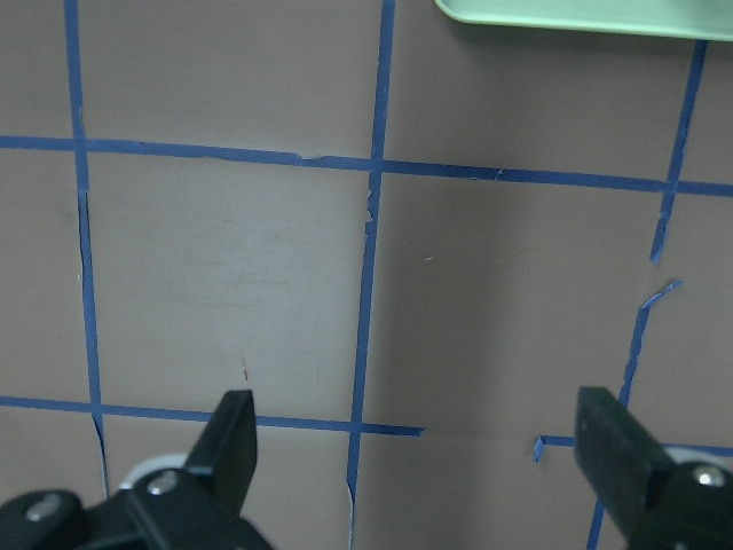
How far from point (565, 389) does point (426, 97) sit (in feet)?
0.918

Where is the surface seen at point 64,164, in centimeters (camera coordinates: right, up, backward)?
(-25.1, 8.8, -43.1)

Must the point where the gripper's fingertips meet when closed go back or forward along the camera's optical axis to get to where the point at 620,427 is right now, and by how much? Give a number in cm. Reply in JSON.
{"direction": "back", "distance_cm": 4.0}

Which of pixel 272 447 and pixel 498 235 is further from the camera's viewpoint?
pixel 272 447

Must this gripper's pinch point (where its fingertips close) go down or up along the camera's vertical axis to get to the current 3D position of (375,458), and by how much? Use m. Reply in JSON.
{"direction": "down", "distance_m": 0.134}

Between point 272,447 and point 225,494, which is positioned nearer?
point 225,494

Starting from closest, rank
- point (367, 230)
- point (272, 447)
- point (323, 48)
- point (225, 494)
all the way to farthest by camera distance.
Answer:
point (225, 494) → point (323, 48) → point (367, 230) → point (272, 447)

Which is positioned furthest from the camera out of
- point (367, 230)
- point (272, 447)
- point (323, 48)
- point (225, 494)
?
point (272, 447)

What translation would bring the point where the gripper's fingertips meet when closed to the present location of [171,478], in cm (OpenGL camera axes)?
(-5.0, 0.0, 5.9)

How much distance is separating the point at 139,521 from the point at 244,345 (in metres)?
0.387

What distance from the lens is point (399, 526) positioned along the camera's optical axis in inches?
20.39

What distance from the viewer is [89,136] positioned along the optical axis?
16.74 inches

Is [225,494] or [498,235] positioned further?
[498,235]

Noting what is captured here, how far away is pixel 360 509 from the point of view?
1.683 ft

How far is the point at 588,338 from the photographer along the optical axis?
0.466 meters

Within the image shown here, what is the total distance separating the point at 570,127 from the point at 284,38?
9.14 inches

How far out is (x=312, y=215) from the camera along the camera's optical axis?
17.32 inches

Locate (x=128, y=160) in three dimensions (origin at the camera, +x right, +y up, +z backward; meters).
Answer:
(-0.198, 0.090, -0.430)

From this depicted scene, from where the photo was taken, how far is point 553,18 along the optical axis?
15.70 inches

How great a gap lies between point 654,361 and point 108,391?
48.8 centimetres

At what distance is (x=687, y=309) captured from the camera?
1.507 feet

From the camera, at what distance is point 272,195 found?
0.436 meters

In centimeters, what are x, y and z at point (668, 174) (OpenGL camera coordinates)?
(23.5, 7.9, -43.0)

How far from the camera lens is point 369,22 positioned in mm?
403

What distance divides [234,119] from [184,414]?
0.868 ft

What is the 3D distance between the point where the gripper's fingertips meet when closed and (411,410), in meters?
0.338

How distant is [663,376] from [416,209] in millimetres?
268
